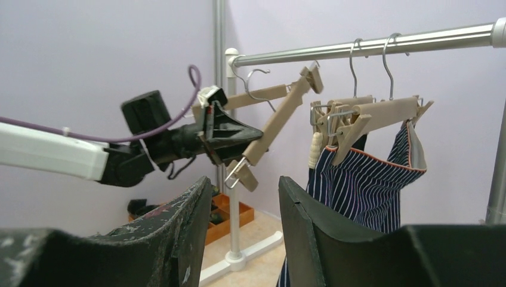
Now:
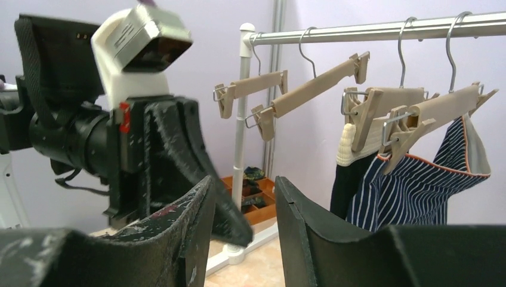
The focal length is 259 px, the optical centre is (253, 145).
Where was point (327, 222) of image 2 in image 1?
on the gripper
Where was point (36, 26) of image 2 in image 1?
moved
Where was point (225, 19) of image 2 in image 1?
[167, 41]
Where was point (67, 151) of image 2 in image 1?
moved
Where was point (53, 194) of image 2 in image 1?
out of view
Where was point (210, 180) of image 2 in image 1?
on the gripper
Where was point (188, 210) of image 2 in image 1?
on the gripper
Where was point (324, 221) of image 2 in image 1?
on the gripper
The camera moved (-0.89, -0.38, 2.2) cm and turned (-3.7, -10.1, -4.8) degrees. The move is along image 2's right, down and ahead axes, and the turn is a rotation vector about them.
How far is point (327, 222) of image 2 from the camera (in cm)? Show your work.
In image 1: it moves with the camera, so can't triangulate
Estimated depth: about 8.1 cm
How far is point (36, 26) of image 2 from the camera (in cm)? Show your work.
In image 1: it moved, so can't triangulate
Estimated depth: about 18.1 cm
